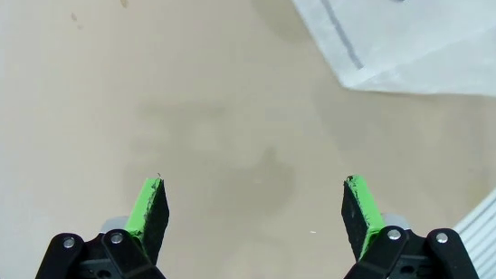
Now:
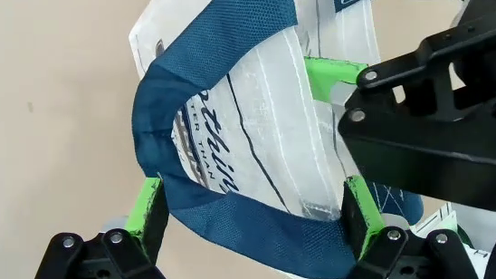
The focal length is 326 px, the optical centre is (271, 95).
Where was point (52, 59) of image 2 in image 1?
out of view
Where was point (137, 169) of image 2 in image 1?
[266, 36]
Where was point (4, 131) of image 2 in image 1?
[90, 37]
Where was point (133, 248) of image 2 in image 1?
on the gripper
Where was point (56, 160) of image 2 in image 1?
[161, 50]
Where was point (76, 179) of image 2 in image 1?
[190, 67]
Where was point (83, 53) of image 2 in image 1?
out of view
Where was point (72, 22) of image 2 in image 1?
out of view
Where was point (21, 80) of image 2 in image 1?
out of view
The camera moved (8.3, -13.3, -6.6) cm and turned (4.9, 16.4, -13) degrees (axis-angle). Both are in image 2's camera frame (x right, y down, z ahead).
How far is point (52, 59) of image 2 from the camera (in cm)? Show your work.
In image 1: out of view, so can't triangulate
Estimated depth ≈ 34.3 cm
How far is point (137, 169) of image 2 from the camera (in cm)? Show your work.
In image 1: (266, 36)
Lens distortion: too large to triangulate
Estimated depth ≈ 37.6 cm
